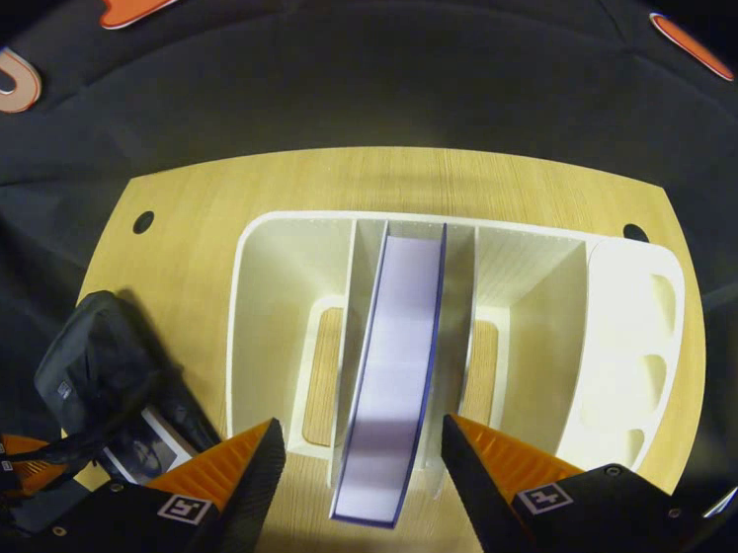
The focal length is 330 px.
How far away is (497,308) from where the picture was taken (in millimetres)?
341

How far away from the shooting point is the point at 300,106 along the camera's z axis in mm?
346

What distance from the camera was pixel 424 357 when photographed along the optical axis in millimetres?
121

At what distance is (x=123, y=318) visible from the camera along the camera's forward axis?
357 millimetres

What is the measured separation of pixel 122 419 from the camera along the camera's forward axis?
27.5cm

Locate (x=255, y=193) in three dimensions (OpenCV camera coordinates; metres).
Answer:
(-0.179, -0.155, 0.472)

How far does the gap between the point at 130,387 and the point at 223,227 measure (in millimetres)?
302

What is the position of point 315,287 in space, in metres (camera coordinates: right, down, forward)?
(-0.058, 0.014, 0.344)

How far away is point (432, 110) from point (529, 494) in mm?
405

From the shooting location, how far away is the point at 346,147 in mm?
471

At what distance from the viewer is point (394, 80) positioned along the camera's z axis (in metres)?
0.28

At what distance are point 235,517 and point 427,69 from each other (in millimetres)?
392

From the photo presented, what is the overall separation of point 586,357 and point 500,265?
10.8 cm

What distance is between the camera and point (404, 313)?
0.13 m

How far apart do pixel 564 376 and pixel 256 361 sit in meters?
0.24

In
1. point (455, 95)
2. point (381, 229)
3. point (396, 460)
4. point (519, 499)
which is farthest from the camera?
point (455, 95)

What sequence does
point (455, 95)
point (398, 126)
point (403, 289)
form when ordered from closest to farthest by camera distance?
1. point (403, 289)
2. point (455, 95)
3. point (398, 126)

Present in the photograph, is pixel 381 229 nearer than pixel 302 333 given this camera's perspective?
Yes

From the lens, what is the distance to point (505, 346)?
1.078 feet

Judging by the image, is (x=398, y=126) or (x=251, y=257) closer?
(x=251, y=257)

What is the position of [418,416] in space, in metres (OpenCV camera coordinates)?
(0.020, 0.060, 0.111)

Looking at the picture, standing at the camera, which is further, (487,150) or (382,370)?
(487,150)

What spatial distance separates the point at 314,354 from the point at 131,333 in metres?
0.27
